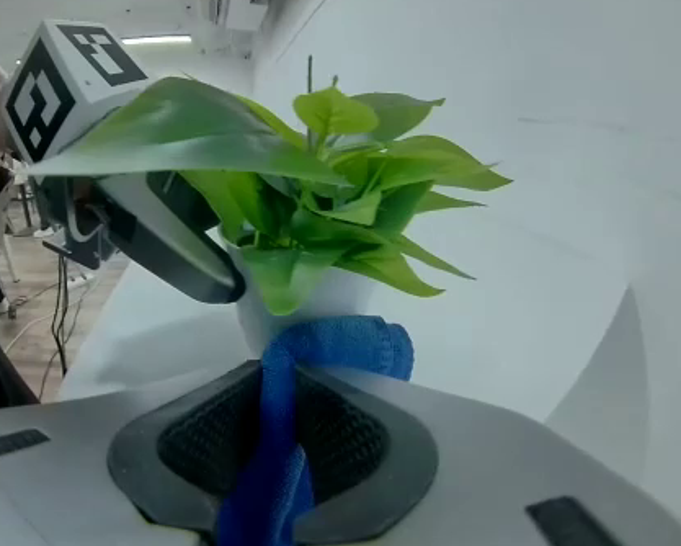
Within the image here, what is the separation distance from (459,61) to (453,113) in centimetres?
19.3

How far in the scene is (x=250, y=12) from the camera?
1999mm

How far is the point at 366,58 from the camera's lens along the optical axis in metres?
1.091

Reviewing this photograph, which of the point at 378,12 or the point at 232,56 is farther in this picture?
the point at 232,56

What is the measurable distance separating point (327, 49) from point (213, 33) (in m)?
3.466

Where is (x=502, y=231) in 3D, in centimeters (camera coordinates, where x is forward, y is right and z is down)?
(69.0, 48.0, -10.8)

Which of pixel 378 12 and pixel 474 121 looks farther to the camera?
pixel 378 12

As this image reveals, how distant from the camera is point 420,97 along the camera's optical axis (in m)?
0.882

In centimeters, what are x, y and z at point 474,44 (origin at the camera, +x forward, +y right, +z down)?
(60.5, 49.6, -72.5)

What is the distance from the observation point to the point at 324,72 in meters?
1.538

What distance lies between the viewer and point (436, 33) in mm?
702

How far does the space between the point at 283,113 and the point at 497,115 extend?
2.625 m

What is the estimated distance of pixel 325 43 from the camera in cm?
141.7

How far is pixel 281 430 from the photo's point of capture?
4.08 inches

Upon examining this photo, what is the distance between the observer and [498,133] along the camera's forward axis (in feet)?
2.153

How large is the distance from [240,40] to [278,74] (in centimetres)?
206.5

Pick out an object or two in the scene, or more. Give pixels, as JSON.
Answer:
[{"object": "soft blue cloth", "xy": [338, 347]}]
